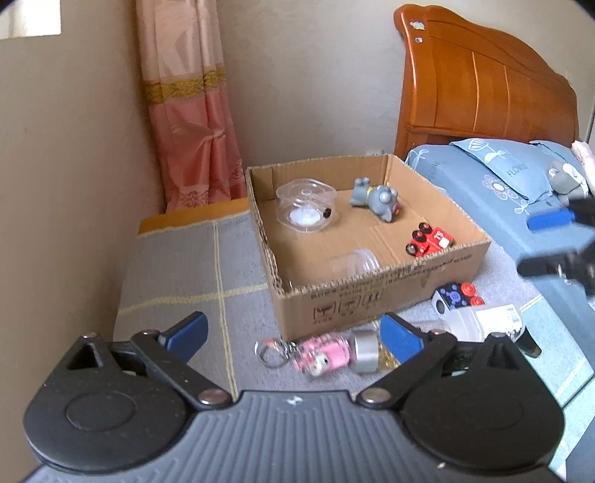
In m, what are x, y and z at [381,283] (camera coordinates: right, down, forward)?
(0.076, 0.031, 0.235)

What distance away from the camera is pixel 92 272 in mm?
326

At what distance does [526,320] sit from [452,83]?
1015 mm

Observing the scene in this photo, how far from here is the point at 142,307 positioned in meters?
0.284

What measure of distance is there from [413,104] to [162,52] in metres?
0.855

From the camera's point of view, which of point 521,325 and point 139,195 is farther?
point 139,195

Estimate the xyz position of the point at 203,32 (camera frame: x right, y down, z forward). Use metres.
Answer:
(-0.214, -0.509, 0.478)

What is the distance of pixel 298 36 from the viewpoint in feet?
2.597

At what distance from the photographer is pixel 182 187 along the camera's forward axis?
28.80 inches

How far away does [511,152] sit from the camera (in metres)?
0.801

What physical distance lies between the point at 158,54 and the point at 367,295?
2.217 feet

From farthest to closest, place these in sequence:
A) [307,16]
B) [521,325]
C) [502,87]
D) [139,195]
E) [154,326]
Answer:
[502,87] > [307,16] > [139,195] > [154,326] > [521,325]

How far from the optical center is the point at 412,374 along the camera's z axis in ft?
0.216

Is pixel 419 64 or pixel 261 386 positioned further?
pixel 419 64

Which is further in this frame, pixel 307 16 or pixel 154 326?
pixel 307 16

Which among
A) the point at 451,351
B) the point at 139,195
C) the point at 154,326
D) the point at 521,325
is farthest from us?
the point at 139,195

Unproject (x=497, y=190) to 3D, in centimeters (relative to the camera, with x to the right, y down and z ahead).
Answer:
(67.8, -19.7, 72.9)

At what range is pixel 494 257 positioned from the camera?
0.342 metres

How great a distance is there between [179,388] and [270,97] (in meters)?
1.060

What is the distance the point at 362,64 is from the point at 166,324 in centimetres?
110.6

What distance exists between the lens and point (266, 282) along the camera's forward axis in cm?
32.0

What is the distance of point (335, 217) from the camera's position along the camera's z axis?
15.38 inches

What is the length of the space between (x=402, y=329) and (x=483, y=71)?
4.460 feet
